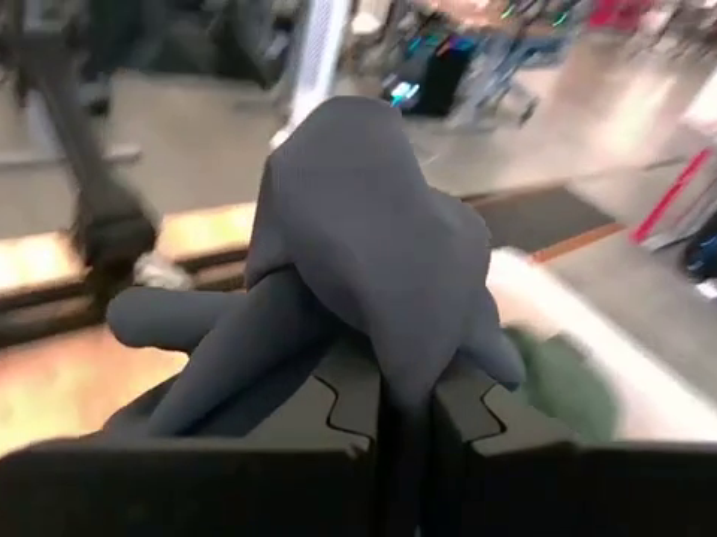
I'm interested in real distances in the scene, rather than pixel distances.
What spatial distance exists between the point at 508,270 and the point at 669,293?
2295 millimetres

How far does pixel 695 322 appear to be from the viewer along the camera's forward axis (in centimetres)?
223.5

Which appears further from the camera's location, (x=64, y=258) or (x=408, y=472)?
(x=64, y=258)

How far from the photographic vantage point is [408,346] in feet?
0.290

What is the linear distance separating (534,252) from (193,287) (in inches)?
76.59

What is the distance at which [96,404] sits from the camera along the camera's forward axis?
1.653 feet

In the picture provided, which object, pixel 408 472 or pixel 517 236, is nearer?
pixel 408 472

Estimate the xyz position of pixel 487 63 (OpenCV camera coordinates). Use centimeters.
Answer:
(80.6, -128.4, 304.3)

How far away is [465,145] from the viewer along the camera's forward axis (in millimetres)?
3055

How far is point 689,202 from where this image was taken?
101.68 inches

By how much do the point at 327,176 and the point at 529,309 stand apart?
459mm

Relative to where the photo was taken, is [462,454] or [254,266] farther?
[254,266]

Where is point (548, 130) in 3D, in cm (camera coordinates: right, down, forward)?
(142.2, -103.3, 365.8)

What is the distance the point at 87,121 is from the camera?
561 millimetres

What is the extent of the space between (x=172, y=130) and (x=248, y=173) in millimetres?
493

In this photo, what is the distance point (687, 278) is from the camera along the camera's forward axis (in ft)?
8.319

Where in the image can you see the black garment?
[380,336]

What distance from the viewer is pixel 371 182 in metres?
0.100
